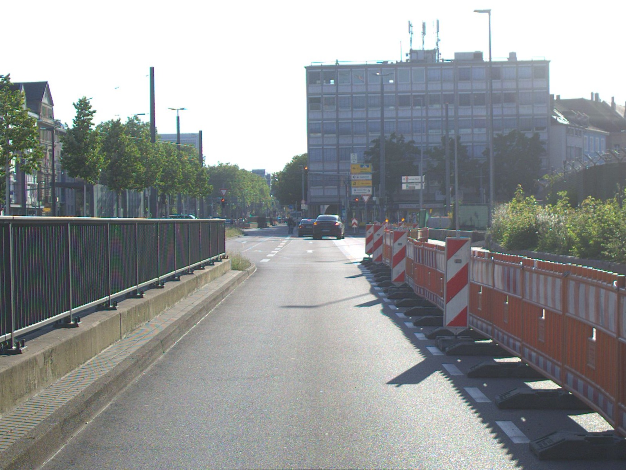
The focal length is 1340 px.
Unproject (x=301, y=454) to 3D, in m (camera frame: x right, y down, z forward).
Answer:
(-0.08, 1.38, 8.53)

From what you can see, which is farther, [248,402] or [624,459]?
[248,402]

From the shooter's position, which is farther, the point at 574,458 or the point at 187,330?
the point at 187,330

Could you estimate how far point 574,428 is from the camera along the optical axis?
9578mm

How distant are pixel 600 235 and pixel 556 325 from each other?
1324cm

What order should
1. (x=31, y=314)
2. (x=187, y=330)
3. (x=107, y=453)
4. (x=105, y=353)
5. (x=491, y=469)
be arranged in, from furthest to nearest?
(x=187, y=330), (x=105, y=353), (x=31, y=314), (x=107, y=453), (x=491, y=469)

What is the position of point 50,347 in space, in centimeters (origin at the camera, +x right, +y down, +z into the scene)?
(-206, 88, 1052)

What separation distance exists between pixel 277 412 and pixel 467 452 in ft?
6.41

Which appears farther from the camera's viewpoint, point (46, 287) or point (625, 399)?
point (46, 287)

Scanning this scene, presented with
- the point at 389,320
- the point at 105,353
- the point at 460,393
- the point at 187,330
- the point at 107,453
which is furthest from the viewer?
the point at 389,320

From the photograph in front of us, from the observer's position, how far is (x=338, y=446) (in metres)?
8.87

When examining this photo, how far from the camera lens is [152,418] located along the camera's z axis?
9.92 m

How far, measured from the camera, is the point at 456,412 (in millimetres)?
10409

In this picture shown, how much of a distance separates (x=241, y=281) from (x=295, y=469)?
20.4 m

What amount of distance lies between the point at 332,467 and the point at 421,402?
288cm

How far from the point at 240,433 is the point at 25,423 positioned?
4.83 ft

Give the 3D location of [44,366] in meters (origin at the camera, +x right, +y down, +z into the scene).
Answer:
(-1.98, 0.96, 9.90)

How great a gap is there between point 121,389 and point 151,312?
524 cm

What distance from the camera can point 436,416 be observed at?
1005 centimetres

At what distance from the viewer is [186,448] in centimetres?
872

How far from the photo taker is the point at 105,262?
14.0m

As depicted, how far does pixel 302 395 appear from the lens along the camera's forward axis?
11.4 metres

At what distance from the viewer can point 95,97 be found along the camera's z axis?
49380 mm
